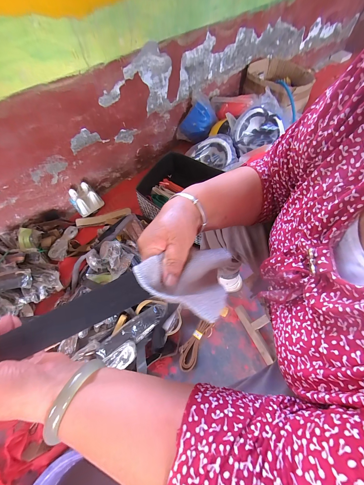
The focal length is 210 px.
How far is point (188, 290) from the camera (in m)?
0.215
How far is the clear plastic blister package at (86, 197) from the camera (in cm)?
98.4
